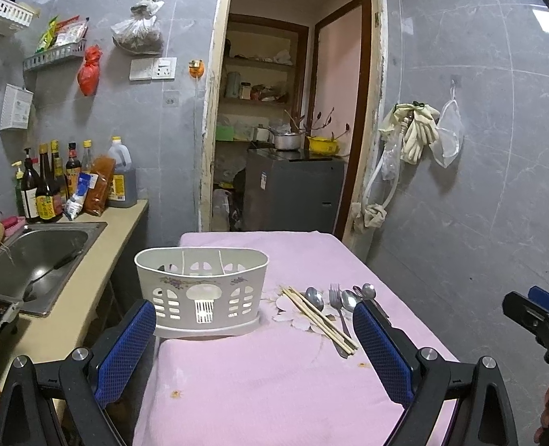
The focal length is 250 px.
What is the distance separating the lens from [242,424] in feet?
0.718

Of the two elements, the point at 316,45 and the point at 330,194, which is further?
the point at 316,45

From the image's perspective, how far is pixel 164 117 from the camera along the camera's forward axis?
2.531ft

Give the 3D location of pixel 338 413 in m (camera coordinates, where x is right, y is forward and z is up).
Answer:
(0.089, 0.242, -0.243)

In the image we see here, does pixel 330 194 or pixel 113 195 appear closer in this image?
pixel 113 195

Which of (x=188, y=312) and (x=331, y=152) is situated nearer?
(x=188, y=312)

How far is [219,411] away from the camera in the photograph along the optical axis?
9.10 inches

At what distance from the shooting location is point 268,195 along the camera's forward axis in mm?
1420

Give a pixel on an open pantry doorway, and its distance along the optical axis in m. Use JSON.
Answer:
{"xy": [290, 112], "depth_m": 2.126}

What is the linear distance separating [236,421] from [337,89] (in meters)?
1.868

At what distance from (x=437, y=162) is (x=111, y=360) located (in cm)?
106.7

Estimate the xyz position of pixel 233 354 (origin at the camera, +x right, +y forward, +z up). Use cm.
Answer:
(-5.8, 32.6, -19.5)

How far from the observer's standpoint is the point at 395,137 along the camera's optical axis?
90.4cm

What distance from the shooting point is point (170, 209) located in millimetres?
909

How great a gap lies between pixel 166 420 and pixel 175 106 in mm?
899

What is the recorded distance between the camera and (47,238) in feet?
1.775

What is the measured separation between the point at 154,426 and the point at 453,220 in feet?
3.319

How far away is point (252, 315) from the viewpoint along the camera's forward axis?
0.369m
